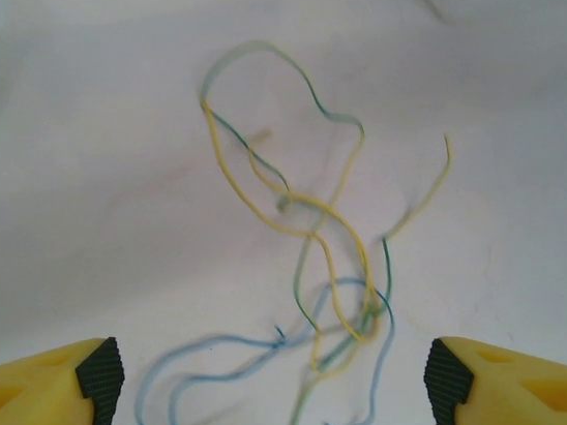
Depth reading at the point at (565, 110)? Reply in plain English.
I'd estimate 46.2 cm.

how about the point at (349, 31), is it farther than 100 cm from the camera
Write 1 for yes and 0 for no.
0

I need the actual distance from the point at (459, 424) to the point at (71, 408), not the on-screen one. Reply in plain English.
About 7.5 cm.

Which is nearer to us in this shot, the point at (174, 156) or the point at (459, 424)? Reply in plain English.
The point at (459, 424) is in front.

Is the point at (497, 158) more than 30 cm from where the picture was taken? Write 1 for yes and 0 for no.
1

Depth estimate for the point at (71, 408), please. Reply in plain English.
7.3 cm or so.

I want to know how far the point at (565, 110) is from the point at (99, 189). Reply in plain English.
It's about 49.2 cm.

